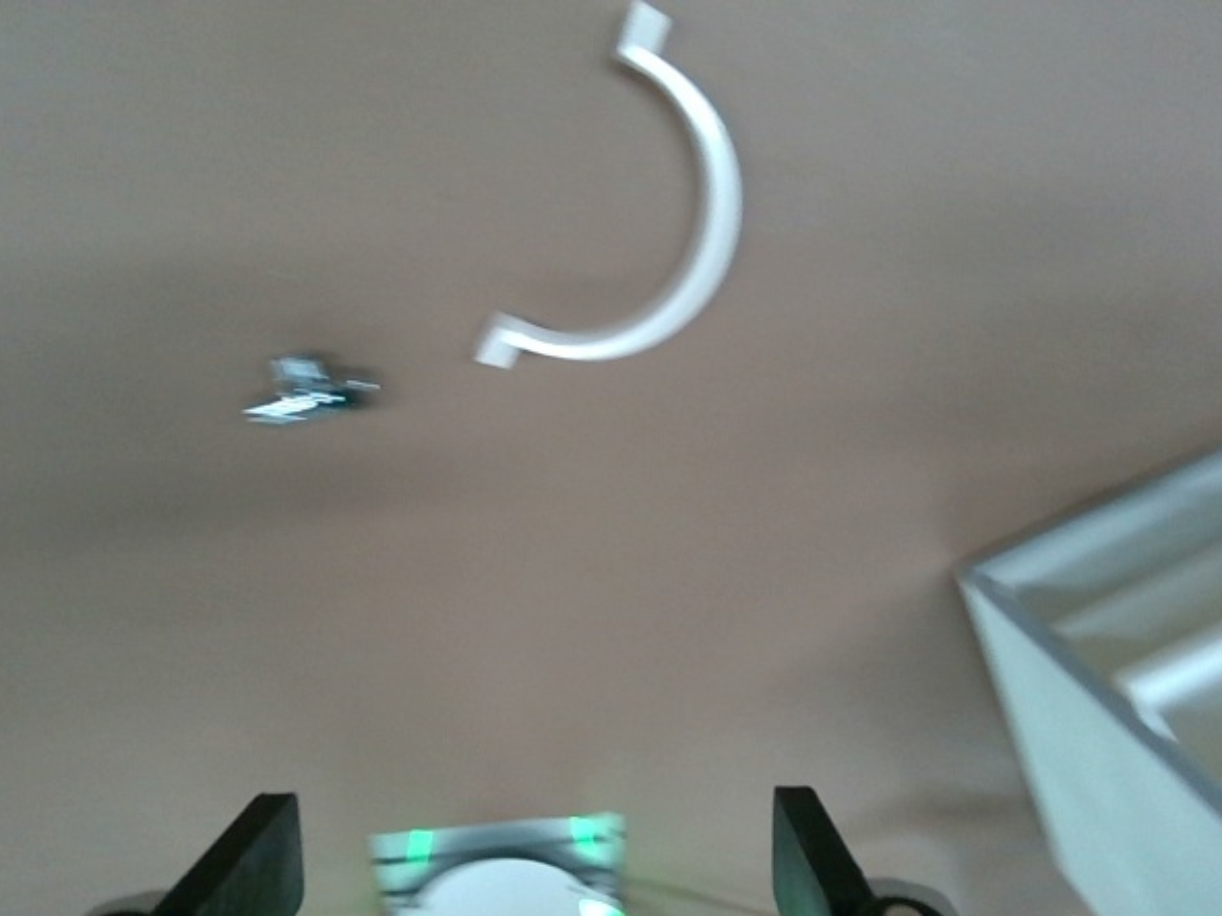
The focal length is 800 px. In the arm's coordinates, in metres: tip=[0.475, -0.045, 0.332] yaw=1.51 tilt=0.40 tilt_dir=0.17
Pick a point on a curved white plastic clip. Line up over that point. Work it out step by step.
Curved white plastic clip: pixel (509, 336)
Where the gripper would land: (513, 351)
Gap right in the image ≈ -0.002 m
Gap up in the image ≈ 0.012 m
Image right, in the arm's axes = (cos(yaw), sin(yaw)) = (cos(1.51), sin(1.51)) = (0.061, 0.998)
Image up, in the arm's axes = (-sin(yaw), cos(yaw)) = (-0.998, 0.061)
Move = gap right × image right + gap up × image up = -0.002 × (0.061, 0.998) + 0.012 × (-0.998, 0.061) = (-0.012, -0.001) m
New position = tip + move = (0.475, -0.045) + (-0.012, -0.001) = (0.463, -0.046) m
Length of the move = √((-0.012)² + (-0.001)²) = 0.012 m
Already lined up (within 0.02 m)? 0.012 < 0.02, so yes
